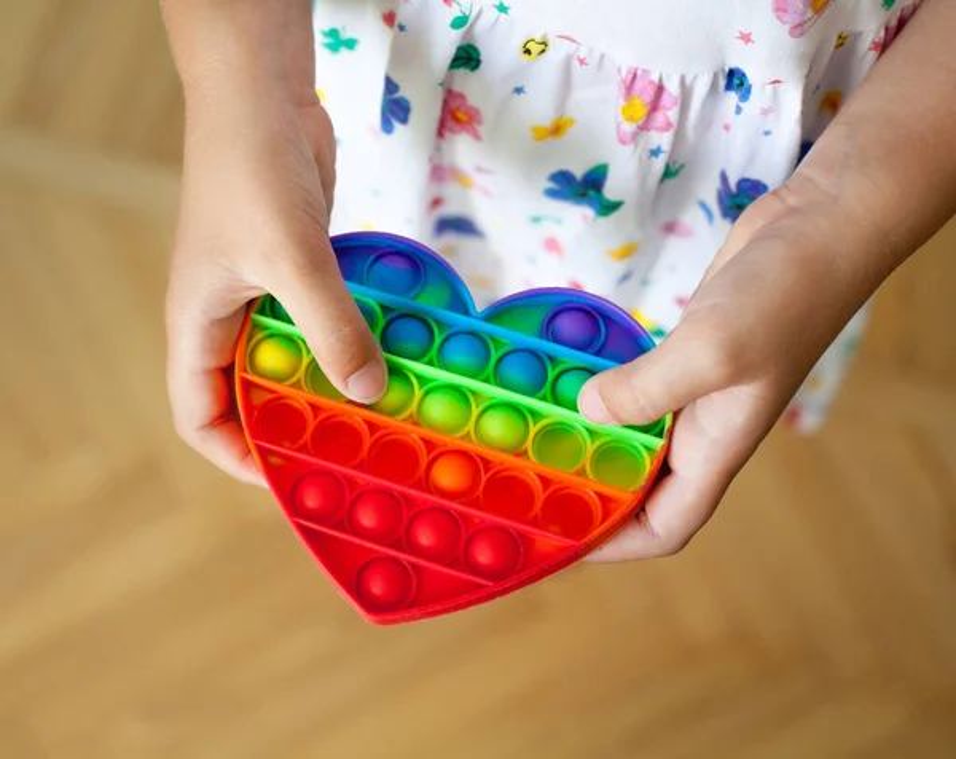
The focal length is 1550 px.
Measured across, the heart-shaped toy located at (446, 434) comes to 12.5 centimetres.
The picture puts the heart-shaped toy located at (446, 434) at a depth of 45.6 centimetres.
